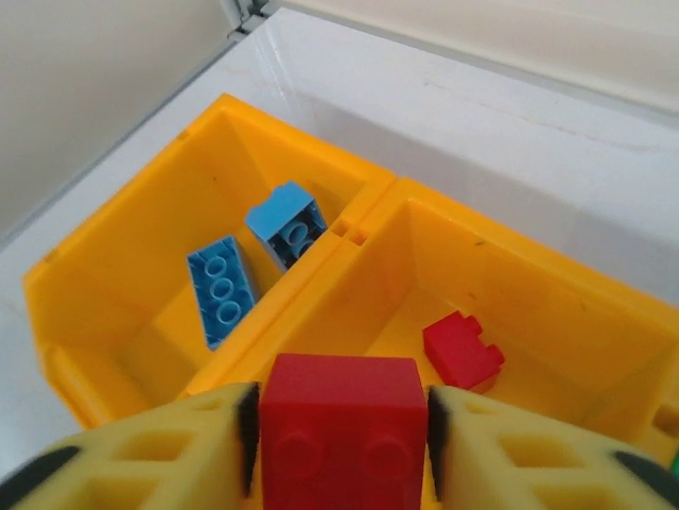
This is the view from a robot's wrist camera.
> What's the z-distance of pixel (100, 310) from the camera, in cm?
Roughly 22.8 cm.
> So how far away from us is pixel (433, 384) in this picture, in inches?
Roughly 8.0 in.
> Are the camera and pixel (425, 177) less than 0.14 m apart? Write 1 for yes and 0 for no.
0
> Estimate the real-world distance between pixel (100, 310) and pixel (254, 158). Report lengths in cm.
Roughly 12.1 cm.
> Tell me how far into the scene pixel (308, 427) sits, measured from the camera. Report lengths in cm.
Roughly 7.5 cm.
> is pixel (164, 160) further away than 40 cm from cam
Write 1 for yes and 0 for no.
0
